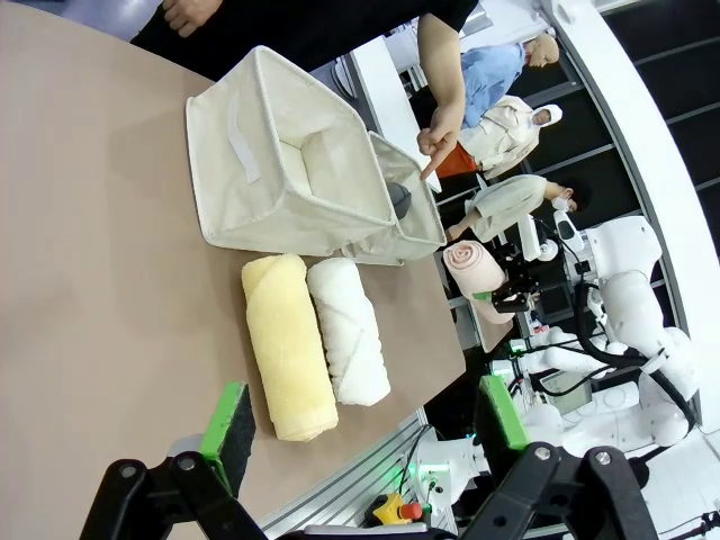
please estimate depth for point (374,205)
~25.6 inches
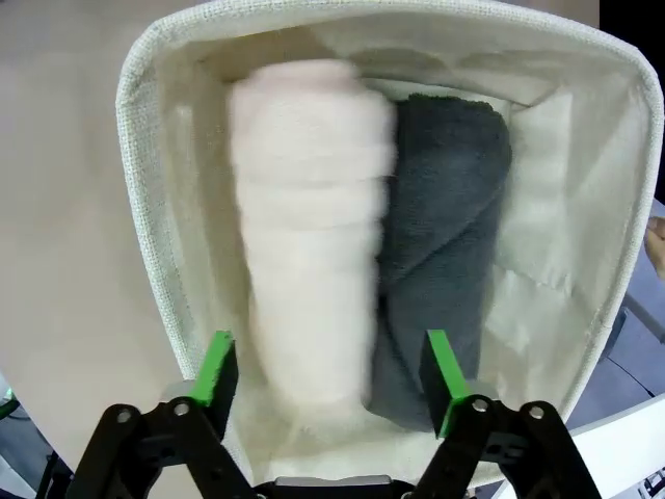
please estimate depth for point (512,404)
~10.4 inches
